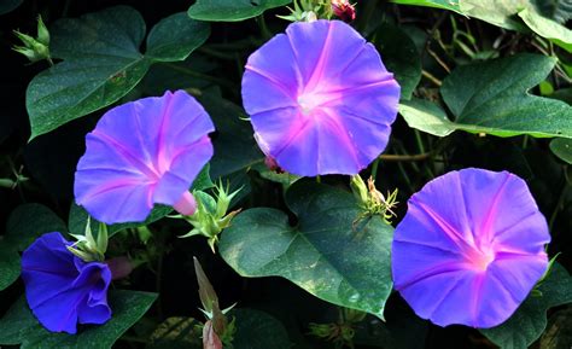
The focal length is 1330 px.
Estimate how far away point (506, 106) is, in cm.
67.1
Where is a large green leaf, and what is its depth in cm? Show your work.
Location: (104, 62)
Endpoints: (27, 105), (205, 23)
Size in the image = sqrt((205 - 27)^2 + (105 - 23)^2) = 196 px
True size: about 10.0 cm
Distance from the camera = focal length * true size / size in the image = 1330 * 10.0 / 196 = 67.9 cm
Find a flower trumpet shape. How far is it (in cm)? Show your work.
Location: (470, 248)
Endpoints: (420, 315), (520, 179)
Size in the image = sqrt((520 - 420)^2 + (315 - 179)^2) = 169 px
True size: about 7.1 cm
Distance from the camera = focal length * true size / size in the image = 1330 * 7.1 / 169 = 55.9 cm
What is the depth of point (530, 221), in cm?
55.1
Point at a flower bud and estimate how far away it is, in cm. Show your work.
Location: (34, 44)
Endpoints: (29, 59), (41, 18)
Size in the image = sqrt((41 - 29)^2 + (59 - 18)^2) = 43 px
True size: about 2.1 cm
Distance from the camera = focal length * true size / size in the image = 1330 * 2.1 / 43 = 65.0 cm
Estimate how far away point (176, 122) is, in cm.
56.1
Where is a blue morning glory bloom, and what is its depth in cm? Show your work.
Location: (64, 285)
Endpoints: (30, 245), (98, 324)
Size in the image = sqrt((98 - 30)^2 + (324 - 245)^2) = 104 px
True size: about 4.9 cm
Distance from the camera = focal length * true size / size in the image = 1330 * 4.9 / 104 = 62.7 cm
